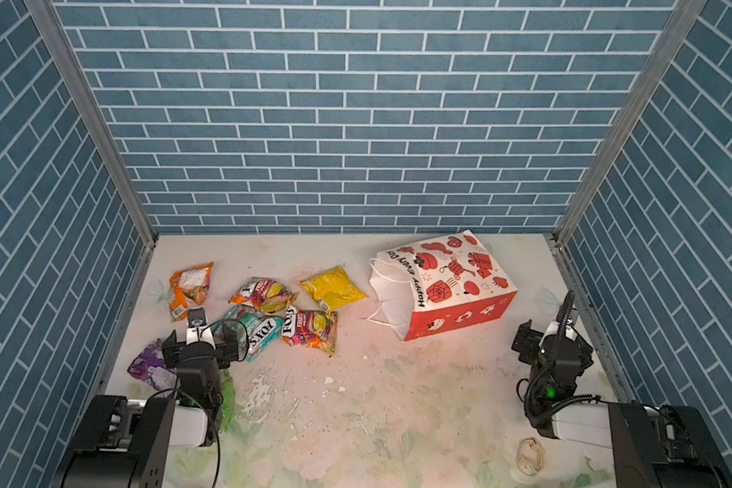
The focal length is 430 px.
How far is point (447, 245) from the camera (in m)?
1.064
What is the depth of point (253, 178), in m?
1.140
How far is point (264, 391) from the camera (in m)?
0.942
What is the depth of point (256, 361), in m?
0.982
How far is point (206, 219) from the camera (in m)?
1.255
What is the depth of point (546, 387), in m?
0.724
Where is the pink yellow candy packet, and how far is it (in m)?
(317, 328), 0.970 m
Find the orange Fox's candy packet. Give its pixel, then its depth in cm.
(267, 296), 105.8 cm
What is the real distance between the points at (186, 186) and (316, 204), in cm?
35.2
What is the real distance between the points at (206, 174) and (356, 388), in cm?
66.8
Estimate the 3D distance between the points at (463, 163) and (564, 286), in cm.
42.0
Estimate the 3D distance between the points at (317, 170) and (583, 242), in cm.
75.7
